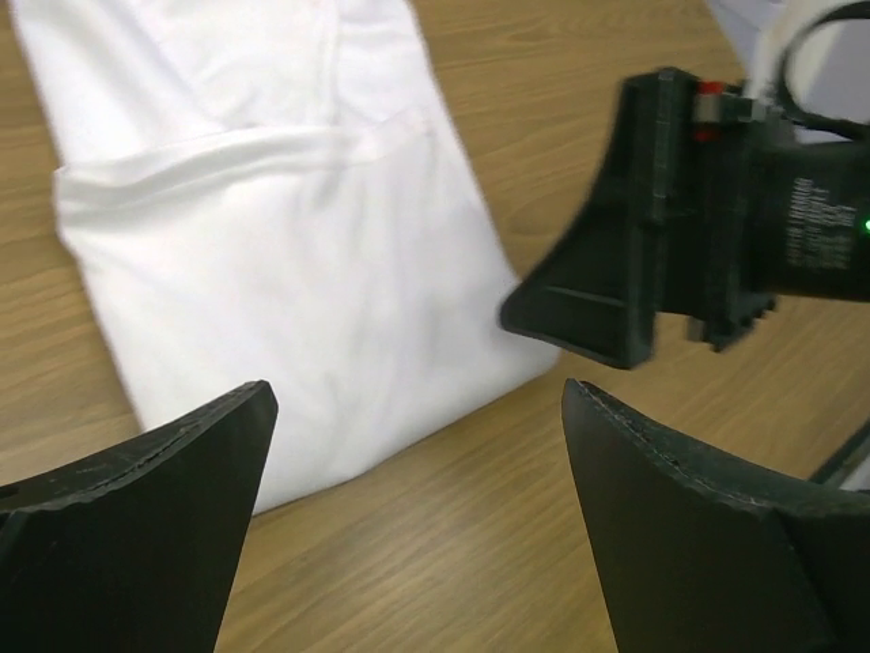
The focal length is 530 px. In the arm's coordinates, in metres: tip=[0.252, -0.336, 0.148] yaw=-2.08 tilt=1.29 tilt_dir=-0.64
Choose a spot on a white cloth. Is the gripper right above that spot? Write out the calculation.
White cloth: at (273, 218)
Spot straight below the gripper: (327, 455)
Gap right in the picture: about -0.037 m
Gap up in the picture: about 0.122 m
Picture right, in the arm's axes = (cos(yaw), sin(yaw)) = (cos(-2.08), sin(-2.08)) = (-0.487, -0.873)
Picture up, in the arm's axes = (-sin(yaw), cos(yaw)) = (0.873, -0.487)
Move = gap right * picture right + gap up * picture up = -0.037 * (-0.487, -0.873) + 0.122 * (0.873, -0.487) = (0.125, -0.027) m
New position = tip + move = (0.252, -0.336) + (0.125, -0.027) = (0.377, -0.363) m
Distance to move = sqrt(0.125^2 + (-0.027)^2) = 0.128 m
Lined up (within 0.02 m)? 0.128 >= 0.02, so no
